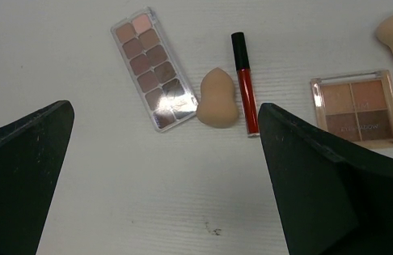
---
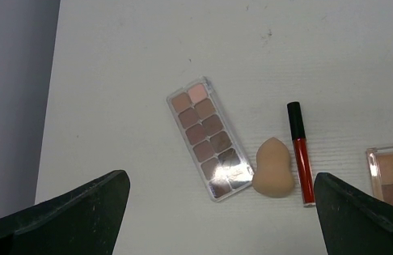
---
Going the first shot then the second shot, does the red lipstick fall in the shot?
yes
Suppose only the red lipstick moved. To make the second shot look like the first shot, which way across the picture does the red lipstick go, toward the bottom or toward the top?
toward the top
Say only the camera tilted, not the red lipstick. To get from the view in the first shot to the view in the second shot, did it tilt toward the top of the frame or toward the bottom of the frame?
toward the top of the frame
